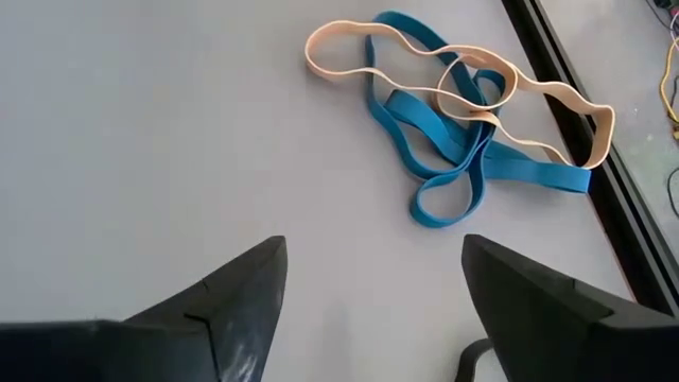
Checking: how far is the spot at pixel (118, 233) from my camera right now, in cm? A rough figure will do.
Roughly 19 centimeters
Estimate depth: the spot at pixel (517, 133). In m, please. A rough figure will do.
Roughly 0.28 meters
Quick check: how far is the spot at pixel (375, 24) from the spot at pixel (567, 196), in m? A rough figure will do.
Roughly 0.20 meters
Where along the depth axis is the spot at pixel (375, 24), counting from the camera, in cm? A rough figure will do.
Roughly 25 centimeters
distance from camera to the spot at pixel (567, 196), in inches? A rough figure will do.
Roughly 11 inches
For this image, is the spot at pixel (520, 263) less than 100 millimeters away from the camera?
Yes
